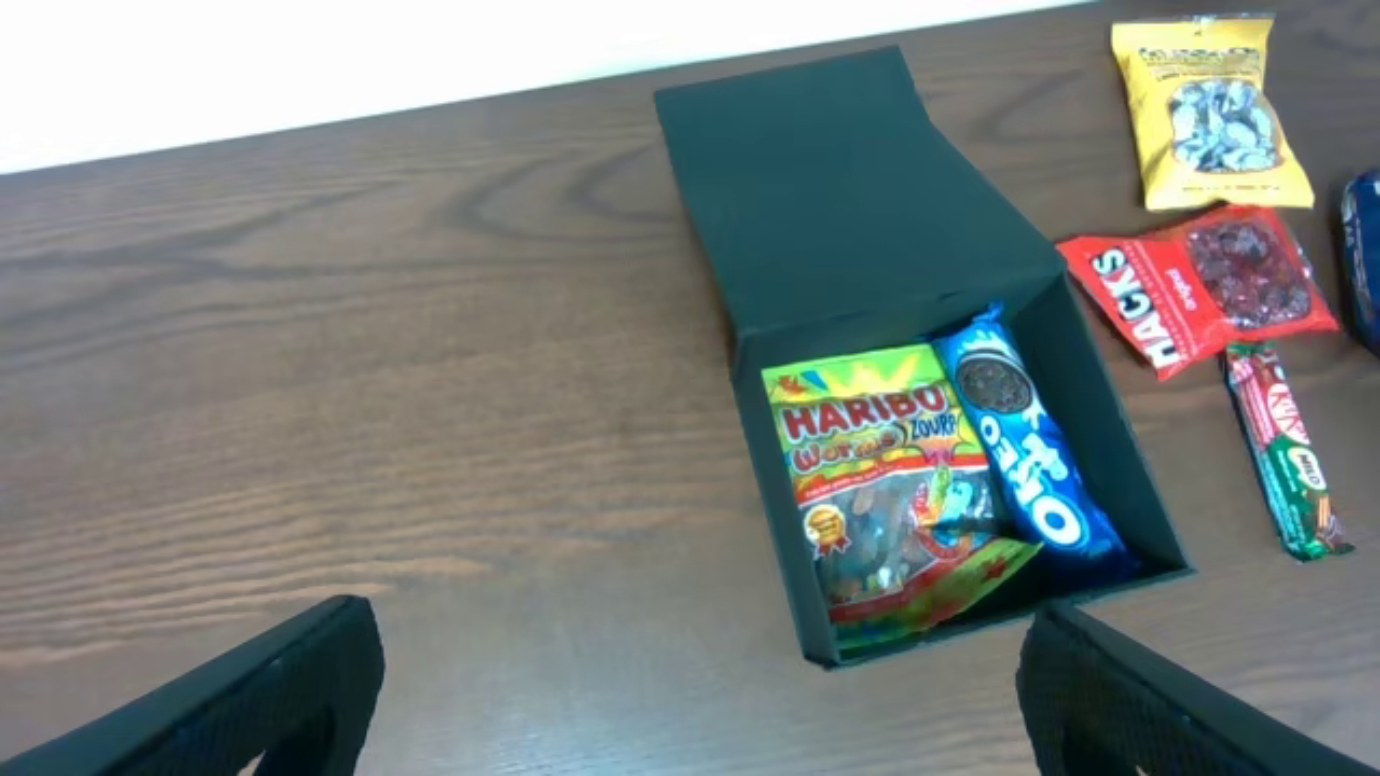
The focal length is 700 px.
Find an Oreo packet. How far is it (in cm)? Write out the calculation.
Position in the image: (1061, 520)
Edge pixels: (963, 331), (1089, 571)
Size in pixels = √((1089 - 963)² + (571 - 331)²) = 271 px
Actual size ≈ 15.6 cm
Distance = focal length × actual size / size in pixels = 700 × 15.6 / 271 = 40.3 cm
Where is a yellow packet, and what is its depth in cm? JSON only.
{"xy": [1215, 151], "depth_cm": 50.2}
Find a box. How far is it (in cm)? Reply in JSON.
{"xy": [865, 238], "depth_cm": 44.0}
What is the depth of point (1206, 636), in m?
0.425
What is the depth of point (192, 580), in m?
0.428
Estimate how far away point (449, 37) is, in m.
0.496
